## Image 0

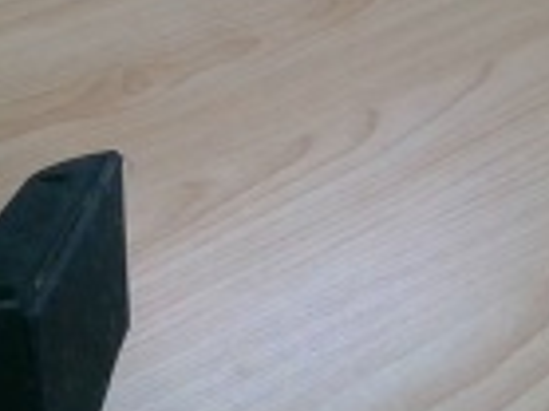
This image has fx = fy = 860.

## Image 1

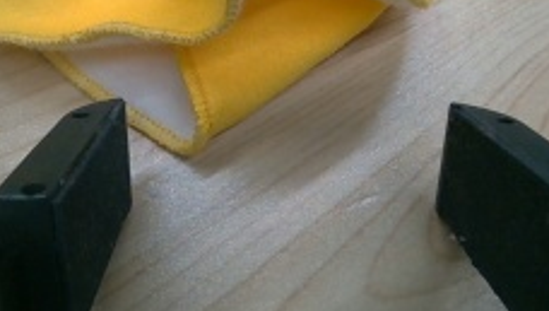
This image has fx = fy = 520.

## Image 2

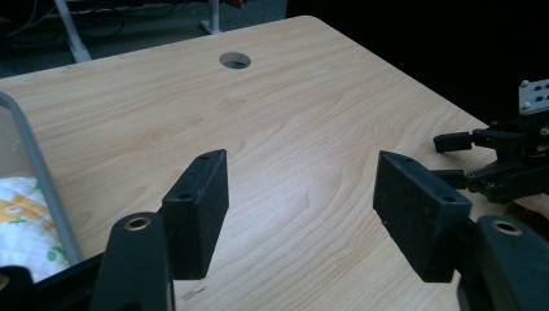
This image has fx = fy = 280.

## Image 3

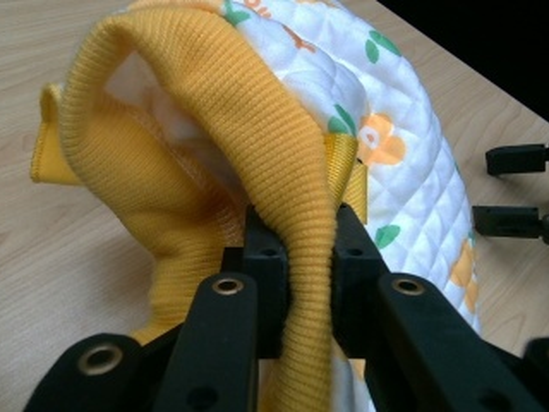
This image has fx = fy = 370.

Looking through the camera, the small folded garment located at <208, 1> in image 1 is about 9.3 cm away.
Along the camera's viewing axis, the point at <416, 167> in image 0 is 33.4 cm out.
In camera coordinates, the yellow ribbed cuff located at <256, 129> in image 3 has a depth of 8.3 cm.
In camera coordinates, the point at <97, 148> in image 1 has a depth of 7.6 cm.
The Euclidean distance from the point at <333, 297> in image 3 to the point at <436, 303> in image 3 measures 2.2 cm.
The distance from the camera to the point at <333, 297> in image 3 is 8.1 cm.
